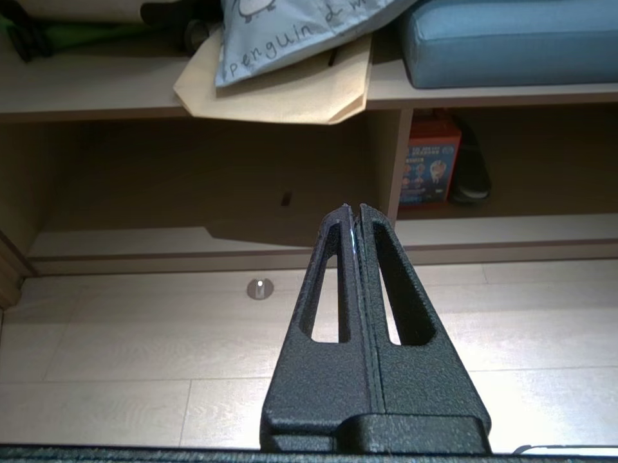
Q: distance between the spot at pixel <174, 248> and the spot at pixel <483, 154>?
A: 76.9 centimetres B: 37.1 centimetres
A: 76.9 centimetres
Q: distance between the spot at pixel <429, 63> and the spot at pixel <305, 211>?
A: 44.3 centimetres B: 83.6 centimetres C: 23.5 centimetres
A: 44.3 centimetres
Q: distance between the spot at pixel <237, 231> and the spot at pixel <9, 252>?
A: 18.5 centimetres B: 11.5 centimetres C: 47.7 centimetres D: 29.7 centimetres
C: 47.7 centimetres
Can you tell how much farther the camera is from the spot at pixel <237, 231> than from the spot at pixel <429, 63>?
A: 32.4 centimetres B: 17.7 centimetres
A: 32.4 centimetres
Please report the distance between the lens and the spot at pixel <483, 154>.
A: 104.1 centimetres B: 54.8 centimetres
A: 104.1 centimetres
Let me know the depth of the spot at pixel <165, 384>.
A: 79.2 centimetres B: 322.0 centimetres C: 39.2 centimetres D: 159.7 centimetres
A: 79.2 centimetres
